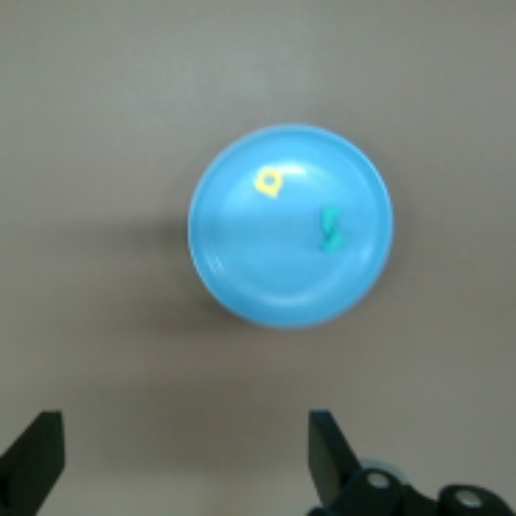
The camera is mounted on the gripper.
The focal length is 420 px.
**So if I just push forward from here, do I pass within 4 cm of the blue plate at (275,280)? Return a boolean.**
false

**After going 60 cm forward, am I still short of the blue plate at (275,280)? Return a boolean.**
false

